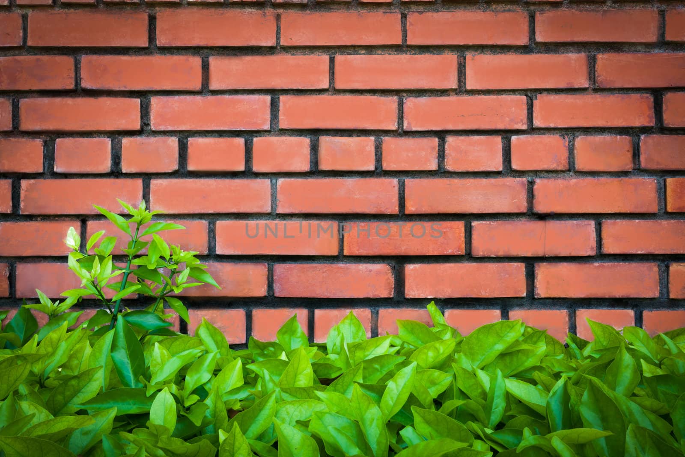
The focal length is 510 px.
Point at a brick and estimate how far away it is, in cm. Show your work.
Pixel: (466, 113)
Edges: (404, 113), (526, 112)
Size in pixels = √((526 - 404)² + (113 - 112)²) = 122 px
Physical size ≈ 21.0 cm
Depth = focal length × physical size / size in pixels = 510 × 21.0 / 122 = 87.8 cm
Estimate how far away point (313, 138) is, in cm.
88.6
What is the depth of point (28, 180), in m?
0.880
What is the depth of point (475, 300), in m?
0.883
